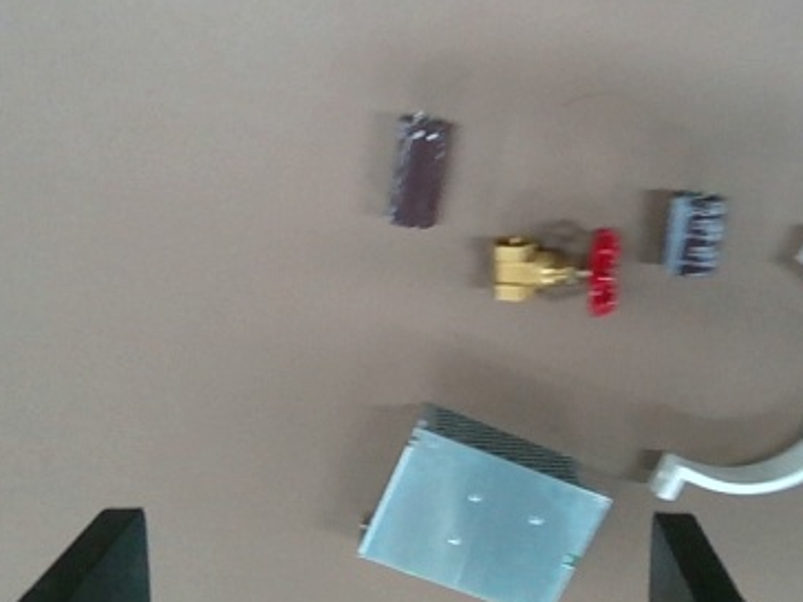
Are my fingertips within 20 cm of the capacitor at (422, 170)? No.
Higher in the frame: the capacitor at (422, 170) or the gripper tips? The capacitor at (422, 170).
